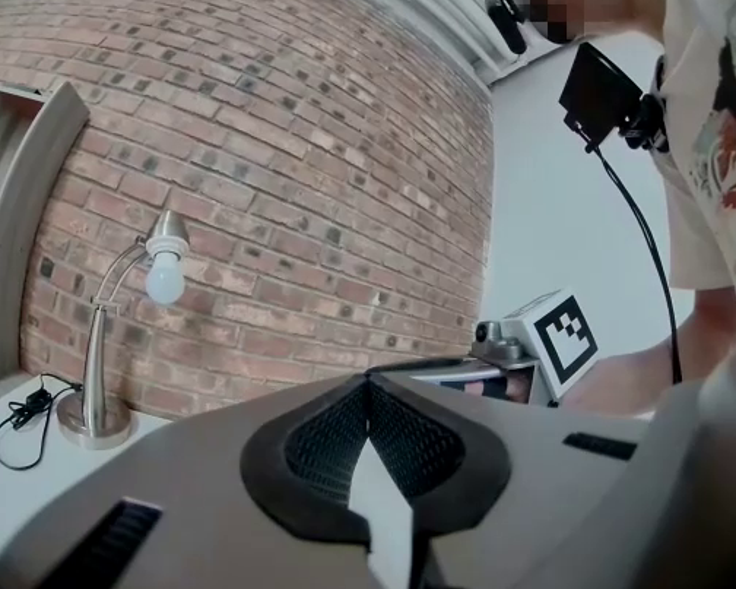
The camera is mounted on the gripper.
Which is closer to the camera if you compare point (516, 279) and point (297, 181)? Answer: Point (297, 181) is closer to the camera.
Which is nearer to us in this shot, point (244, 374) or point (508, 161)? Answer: Going with point (244, 374).
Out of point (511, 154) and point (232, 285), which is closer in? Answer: Looks like point (232, 285).
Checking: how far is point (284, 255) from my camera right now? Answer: Close to 477 mm.
